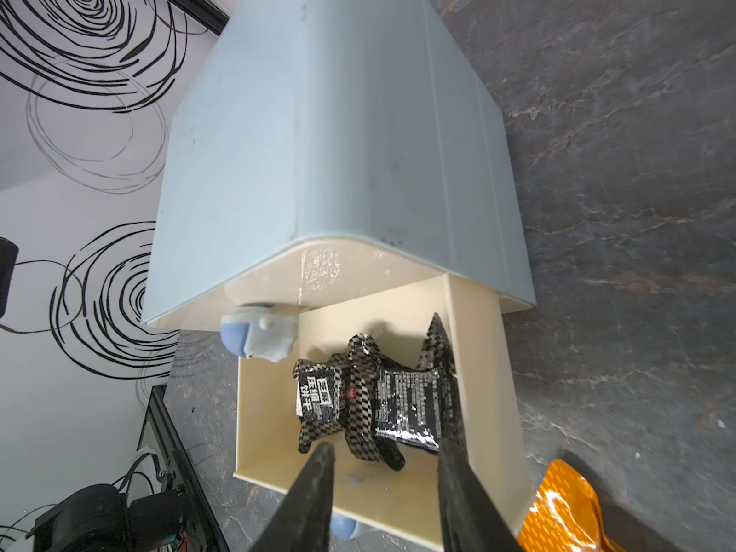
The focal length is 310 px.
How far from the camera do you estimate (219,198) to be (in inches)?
4.81

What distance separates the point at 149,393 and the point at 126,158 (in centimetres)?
45.7

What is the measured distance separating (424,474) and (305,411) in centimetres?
8.6

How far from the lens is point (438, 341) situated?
153mm

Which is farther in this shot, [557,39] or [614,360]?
[557,39]

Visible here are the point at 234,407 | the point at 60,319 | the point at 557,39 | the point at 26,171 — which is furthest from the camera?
the point at 60,319

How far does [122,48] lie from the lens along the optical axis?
0.577 meters

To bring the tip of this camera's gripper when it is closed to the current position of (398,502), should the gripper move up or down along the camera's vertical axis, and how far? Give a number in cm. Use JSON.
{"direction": "down", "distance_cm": 3.9}

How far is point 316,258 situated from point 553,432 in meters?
0.168

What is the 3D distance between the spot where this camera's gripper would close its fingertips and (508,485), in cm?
5.3

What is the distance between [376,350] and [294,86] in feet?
0.433

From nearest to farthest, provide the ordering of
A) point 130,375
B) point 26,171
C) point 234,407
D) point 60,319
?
point 234,407 < point 26,171 < point 60,319 < point 130,375

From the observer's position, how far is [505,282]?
14.5 centimetres

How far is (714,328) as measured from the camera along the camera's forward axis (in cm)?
13.1

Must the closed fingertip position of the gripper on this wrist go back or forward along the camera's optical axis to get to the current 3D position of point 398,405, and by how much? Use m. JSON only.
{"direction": "forward", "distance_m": 0.061}

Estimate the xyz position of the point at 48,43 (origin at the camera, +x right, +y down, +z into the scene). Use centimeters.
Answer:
(-50.8, -34.6, 52.1)

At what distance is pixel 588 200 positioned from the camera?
0.576 feet

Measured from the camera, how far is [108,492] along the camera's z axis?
0.426 metres

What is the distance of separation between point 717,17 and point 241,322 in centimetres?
27.2

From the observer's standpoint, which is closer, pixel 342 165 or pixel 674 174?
pixel 342 165

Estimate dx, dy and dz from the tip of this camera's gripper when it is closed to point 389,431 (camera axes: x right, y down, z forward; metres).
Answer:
(0.005, 0.024, 0.063)

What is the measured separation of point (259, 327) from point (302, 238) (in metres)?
0.067

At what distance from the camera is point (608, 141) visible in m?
0.173

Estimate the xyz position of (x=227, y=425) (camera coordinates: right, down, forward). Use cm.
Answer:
(-19.5, 19.4, 44.4)

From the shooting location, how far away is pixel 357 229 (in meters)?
0.079

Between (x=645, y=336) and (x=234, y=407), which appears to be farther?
(x=234, y=407)

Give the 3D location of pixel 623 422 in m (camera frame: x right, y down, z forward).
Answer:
(0.129, 0.069, 0.148)
